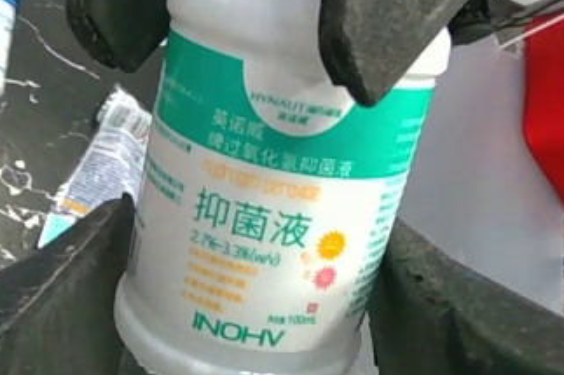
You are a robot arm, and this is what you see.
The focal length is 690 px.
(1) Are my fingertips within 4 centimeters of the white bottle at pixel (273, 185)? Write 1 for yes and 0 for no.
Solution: 0
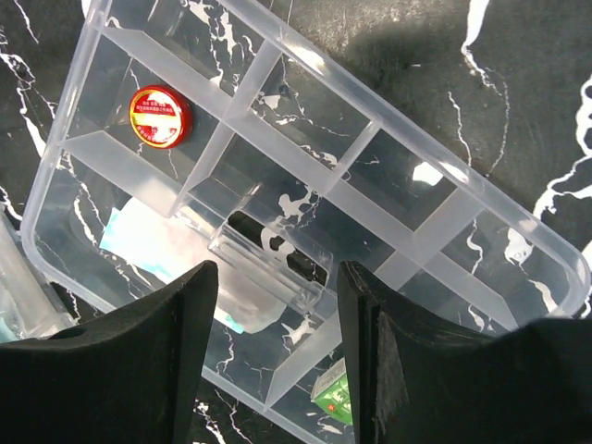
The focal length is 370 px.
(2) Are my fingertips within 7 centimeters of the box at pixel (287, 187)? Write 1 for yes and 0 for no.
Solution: 1
